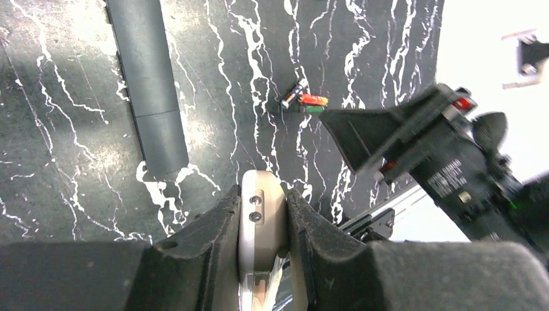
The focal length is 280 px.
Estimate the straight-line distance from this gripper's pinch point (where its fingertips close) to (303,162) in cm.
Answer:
23.5

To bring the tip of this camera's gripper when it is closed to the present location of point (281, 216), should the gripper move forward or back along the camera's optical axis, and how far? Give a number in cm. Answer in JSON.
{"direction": "back", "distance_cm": 3.1}

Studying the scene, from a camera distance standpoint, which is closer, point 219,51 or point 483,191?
point 483,191

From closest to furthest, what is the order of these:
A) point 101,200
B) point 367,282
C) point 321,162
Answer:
1. point 367,282
2. point 101,200
3. point 321,162

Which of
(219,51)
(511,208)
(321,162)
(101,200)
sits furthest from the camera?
(321,162)

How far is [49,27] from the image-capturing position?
19.3cm

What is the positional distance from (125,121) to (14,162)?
81 millimetres

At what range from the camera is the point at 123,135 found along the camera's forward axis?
0.785 ft

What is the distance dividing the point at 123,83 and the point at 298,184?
0.243 metres

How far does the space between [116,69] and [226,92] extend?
101mm

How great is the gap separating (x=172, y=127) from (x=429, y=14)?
0.461 m

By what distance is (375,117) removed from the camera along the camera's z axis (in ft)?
0.820

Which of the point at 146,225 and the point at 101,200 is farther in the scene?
the point at 146,225

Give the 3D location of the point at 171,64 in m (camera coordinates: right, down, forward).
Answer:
(-0.086, -0.083, 0.246)

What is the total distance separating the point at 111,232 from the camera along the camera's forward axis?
0.256 meters

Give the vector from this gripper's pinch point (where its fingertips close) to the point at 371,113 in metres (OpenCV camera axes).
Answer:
(0.094, -0.058, 0.101)

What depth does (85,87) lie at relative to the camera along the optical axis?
0.701 feet

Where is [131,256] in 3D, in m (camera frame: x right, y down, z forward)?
(-0.017, 0.012, 0.035)

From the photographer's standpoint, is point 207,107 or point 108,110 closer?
point 108,110

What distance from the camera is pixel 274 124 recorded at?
13.05 inches

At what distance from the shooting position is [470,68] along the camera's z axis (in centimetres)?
52.9

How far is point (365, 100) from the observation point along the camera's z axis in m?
0.421

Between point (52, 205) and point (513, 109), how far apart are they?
682 mm

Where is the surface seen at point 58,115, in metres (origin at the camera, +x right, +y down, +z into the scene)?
(-0.159, -0.032, 0.209)

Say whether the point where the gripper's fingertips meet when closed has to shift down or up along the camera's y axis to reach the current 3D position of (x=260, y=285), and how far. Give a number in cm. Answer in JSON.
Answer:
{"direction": "down", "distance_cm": 3.4}

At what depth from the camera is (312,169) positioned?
0.393m

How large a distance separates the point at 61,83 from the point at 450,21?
607mm
